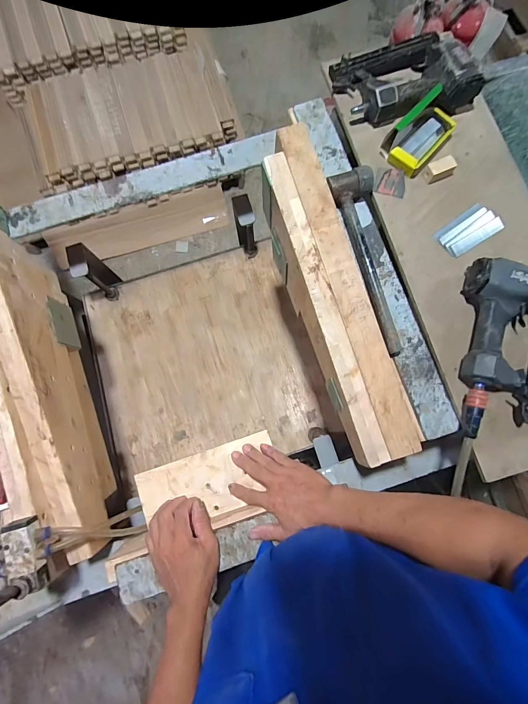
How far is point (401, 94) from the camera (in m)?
0.57
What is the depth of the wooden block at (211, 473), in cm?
57.5
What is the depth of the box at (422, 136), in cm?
58.8
